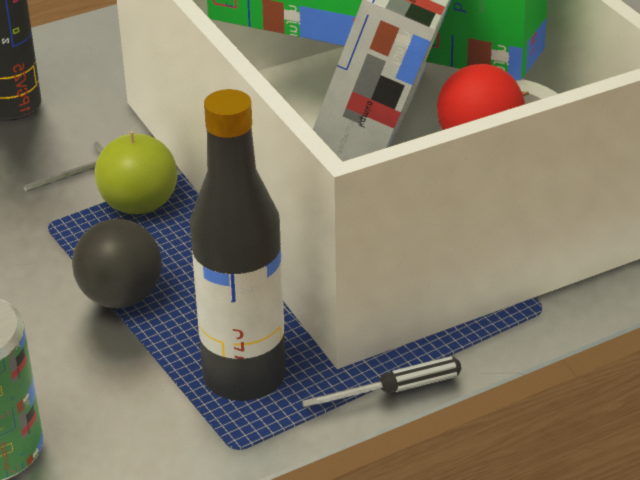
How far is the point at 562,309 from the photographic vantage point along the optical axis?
4.017 ft

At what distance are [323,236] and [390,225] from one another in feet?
0.153

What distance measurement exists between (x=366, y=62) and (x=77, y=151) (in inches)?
13.29

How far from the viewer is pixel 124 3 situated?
4.508 feet

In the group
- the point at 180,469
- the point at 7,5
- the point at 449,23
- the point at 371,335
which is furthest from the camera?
the point at 7,5

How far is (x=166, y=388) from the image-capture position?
116.3cm

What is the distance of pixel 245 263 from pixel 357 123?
17.9 cm

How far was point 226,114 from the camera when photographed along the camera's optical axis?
1.019 metres

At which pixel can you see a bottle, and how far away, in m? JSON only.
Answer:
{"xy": [237, 260], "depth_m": 1.071}

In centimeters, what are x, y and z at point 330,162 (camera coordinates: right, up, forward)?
(0.7, 5.1, 108.2)

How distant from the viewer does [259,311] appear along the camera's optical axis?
110.3 cm

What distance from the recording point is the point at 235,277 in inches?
42.51

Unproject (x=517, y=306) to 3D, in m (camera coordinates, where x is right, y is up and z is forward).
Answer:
(0.148, -0.050, 1.225)

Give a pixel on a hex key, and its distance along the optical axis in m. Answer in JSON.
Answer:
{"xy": [64, 174], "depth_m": 1.366}

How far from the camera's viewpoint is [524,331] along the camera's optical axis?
3.955 feet

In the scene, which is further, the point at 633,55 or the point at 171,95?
the point at 171,95

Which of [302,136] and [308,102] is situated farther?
[308,102]

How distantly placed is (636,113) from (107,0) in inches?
75.83

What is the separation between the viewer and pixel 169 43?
1297 mm
